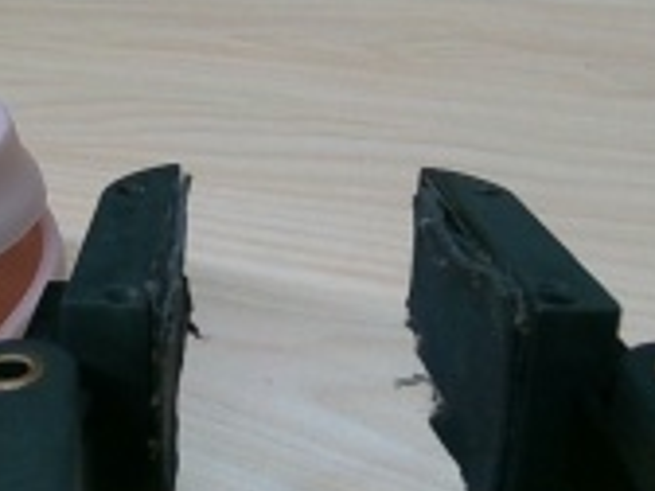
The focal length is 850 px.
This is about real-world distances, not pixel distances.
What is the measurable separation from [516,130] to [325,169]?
7.8 centimetres

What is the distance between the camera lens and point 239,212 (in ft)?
1.101

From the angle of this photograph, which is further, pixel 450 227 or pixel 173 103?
pixel 173 103

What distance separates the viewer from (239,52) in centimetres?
41.5

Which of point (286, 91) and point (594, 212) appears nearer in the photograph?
point (594, 212)

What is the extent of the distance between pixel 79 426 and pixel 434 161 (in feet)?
0.947

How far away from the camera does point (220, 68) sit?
0.409 metres

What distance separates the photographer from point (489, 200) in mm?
97

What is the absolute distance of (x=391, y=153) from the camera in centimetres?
34.9

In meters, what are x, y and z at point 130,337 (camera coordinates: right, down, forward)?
(-0.017, 0.008, 0.073)

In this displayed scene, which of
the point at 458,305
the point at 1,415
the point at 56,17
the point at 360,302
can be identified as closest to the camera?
the point at 1,415

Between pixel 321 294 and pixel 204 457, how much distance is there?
0.236 feet

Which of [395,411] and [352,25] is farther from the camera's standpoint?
[352,25]

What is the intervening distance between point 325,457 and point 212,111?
0.185m

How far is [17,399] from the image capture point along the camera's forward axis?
0.211 ft

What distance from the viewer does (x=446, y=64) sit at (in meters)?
0.386

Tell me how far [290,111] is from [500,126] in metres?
0.091

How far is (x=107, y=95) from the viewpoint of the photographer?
0.406 metres

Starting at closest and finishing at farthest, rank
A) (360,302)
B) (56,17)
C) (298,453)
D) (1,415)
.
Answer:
(1,415) < (298,453) < (360,302) < (56,17)

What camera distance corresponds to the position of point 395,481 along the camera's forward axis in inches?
9.90

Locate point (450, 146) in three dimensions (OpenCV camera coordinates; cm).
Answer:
(4.8, -4.1, 34.9)

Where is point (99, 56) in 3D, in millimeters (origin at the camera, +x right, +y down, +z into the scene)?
(-121, -100, 432)

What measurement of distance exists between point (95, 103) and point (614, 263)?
24.5 centimetres
